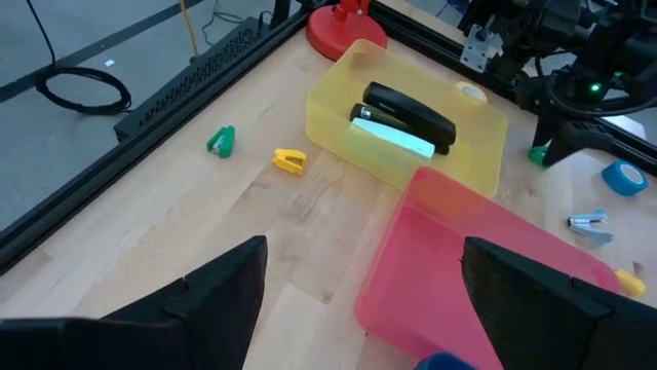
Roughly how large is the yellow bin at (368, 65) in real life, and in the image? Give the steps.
Actual span ≈ 27.8 cm
Edges: (320, 79), (498, 176)
Span in the image = sqrt((498 - 320)^2 + (176 - 79)^2) = 203 px
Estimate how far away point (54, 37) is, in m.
1.533
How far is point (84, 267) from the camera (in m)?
0.291
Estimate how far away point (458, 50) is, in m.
0.670
